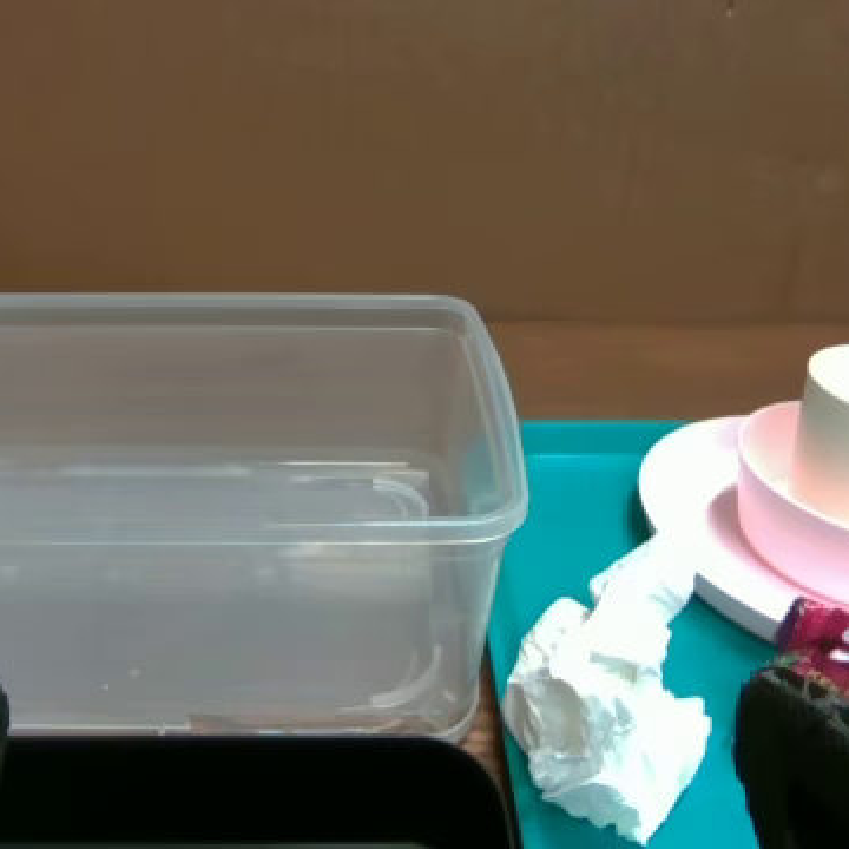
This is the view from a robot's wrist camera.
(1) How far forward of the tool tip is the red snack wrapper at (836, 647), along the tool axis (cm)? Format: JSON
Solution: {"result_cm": 12.2}
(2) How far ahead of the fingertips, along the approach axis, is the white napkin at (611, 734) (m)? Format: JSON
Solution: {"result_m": 0.088}
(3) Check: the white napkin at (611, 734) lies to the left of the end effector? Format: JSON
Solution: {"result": false}
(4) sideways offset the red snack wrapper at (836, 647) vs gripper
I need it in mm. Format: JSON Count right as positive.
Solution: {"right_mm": 152}
